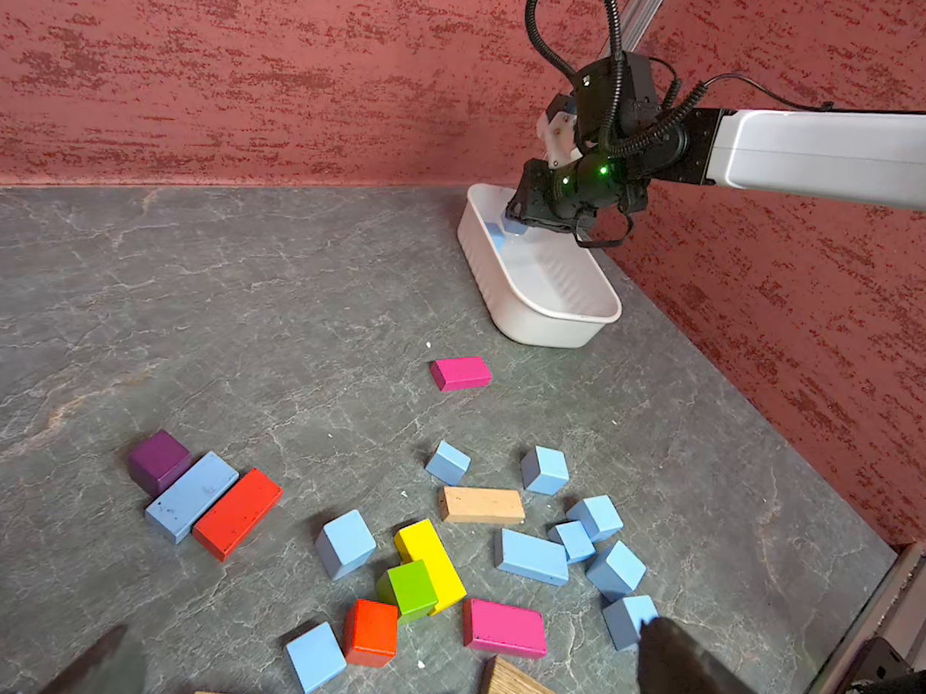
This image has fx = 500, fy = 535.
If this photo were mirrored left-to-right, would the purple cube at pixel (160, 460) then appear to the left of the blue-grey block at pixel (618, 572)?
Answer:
No
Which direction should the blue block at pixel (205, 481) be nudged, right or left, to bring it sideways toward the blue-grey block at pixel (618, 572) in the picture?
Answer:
Right
